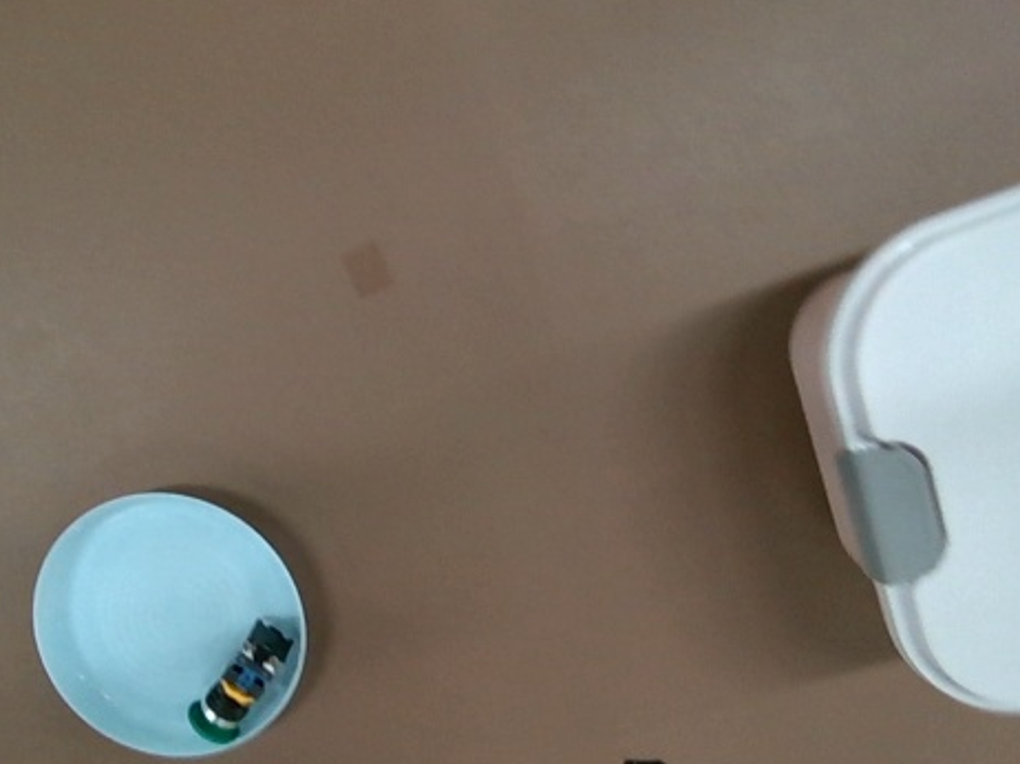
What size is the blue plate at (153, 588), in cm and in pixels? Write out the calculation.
Physical span: about 18.3 cm
Edges: (34, 624), (303, 624)
Span in pixels = 303 - 34 = 269 px
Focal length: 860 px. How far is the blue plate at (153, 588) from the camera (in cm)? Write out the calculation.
Depth = focal length * physical span / span in pixels = 860 * 18.3 / 269 = 58.5 cm
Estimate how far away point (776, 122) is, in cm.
50.3
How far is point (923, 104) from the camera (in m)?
0.49
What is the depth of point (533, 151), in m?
0.52
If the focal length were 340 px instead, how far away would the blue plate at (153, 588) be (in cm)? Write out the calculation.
Depth = focal length * physical span / span in pixels = 340 * 18.3 / 269 = 23.1 cm
